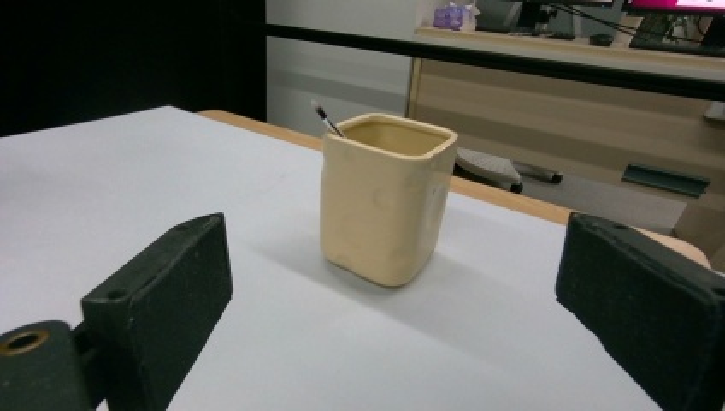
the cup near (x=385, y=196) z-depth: 24.0 cm
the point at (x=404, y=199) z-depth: 23.8 cm
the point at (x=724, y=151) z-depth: 107.2 cm
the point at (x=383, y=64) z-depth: 151.3 cm
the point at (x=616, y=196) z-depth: 195.0 cm
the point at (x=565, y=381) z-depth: 21.8 cm
